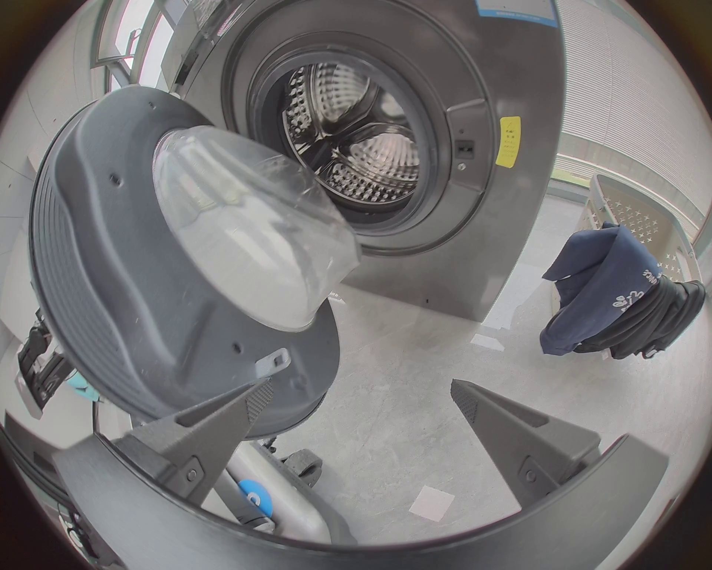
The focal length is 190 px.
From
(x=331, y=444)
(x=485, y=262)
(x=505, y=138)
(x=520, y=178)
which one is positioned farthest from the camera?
(x=331, y=444)

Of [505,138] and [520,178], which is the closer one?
[505,138]

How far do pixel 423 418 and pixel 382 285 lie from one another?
383mm

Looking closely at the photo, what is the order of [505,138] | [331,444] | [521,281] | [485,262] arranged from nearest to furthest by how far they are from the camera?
[505,138], [485,262], [331,444], [521,281]

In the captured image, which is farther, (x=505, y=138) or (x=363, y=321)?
(x=363, y=321)

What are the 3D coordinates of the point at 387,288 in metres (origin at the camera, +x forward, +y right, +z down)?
(0.567, 0.092, 0.012)

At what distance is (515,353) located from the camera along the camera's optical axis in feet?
1.365

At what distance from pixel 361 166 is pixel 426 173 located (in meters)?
0.419

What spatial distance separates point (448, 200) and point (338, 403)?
0.570 meters

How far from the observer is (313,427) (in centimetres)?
49.4

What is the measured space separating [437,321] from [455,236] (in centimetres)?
33.4

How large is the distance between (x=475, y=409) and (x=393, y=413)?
1.553 feet

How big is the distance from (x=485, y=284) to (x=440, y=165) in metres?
0.250

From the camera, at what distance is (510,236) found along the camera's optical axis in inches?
8.85

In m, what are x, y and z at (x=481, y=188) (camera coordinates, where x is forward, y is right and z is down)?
(0.195, 0.152, -0.117)

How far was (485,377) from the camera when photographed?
41.9cm

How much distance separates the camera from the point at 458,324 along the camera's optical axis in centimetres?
51.7

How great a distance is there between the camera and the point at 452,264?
339 millimetres

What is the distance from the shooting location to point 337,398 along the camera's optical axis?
52.2cm

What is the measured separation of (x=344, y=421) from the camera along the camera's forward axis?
47.9cm

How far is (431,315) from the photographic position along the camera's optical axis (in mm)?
560

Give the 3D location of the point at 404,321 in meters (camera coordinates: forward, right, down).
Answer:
(0.581, 0.148, 0.114)

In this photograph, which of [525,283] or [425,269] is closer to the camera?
[425,269]
